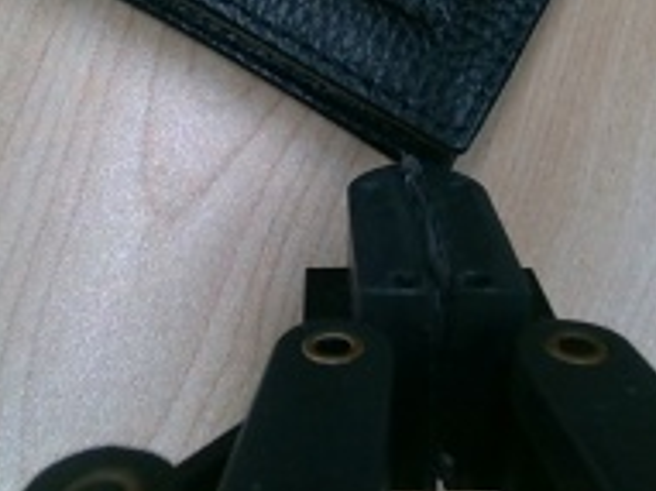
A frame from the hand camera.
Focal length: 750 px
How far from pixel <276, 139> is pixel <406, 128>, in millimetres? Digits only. 22
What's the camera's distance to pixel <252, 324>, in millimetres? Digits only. 113
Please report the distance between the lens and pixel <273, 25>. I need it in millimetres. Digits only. 103
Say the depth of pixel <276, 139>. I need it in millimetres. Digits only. 117
